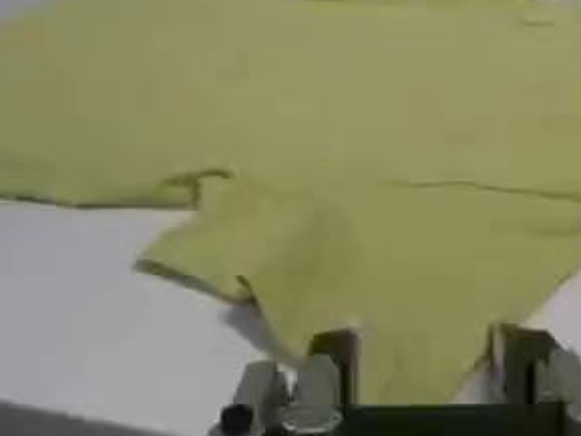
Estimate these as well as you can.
Please tell me the depth of the shirt at x=368, y=127 as seen from the camera. Roughly is fine. Looks like 0.37m.
Estimate the distance between the camera and the spot at x=91, y=209. Roughly is fine. Close to 0.32m.
Quick one: how much further out is the spot at x=531, y=51 than the spot at x=194, y=226? Roughly is fine. The spot at x=531, y=51 is farther by 0.18m.
Is the spot at x=93, y=246 less than 0.4m away from where the picture was taken? (yes/no) Yes
How far away does the spot at x=89, y=220 sit from the point where this was shot? Roughly is fine. Depth: 0.31m.
is the spot at x=159, y=183 closer than 0.18m to the camera
(yes/no) No
Could you estimate how far the spot at x=65, y=244 is from the camera? Roughly is fine. The camera is 0.30m from the spot at x=65, y=244.
